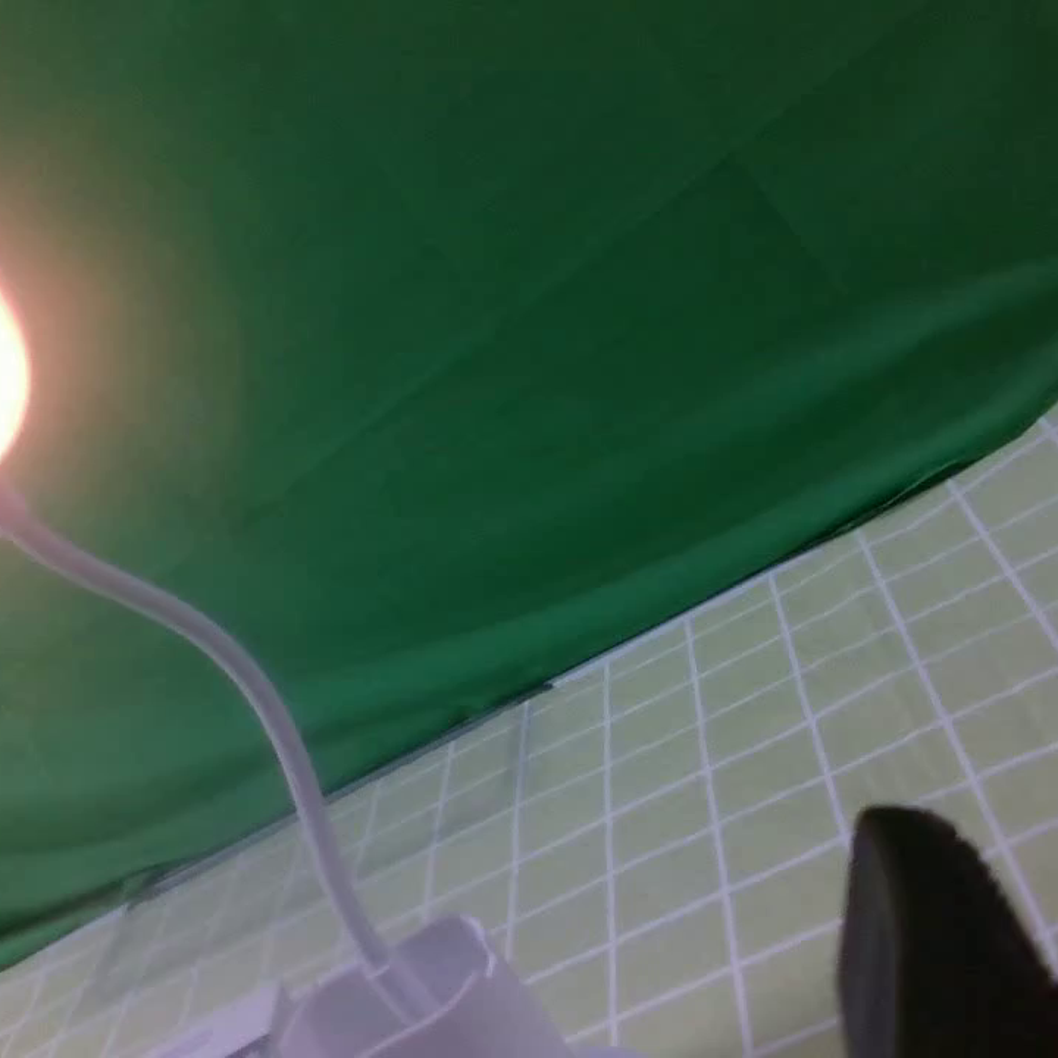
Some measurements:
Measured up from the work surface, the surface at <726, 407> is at 7.9 centimeters.
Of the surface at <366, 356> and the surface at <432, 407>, the surface at <366, 356> is higher.
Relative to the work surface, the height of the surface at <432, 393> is 16.2 centimeters.
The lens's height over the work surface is 28.7 centimeters.
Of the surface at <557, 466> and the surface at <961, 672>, the surface at <961, 672> is lower.
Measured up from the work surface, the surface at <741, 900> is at 0.0 centimeters.
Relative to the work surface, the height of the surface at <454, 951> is 8.5 centimeters.
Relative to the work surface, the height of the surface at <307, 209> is 26.9 centimeters.
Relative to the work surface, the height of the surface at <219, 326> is 24.6 centimeters.
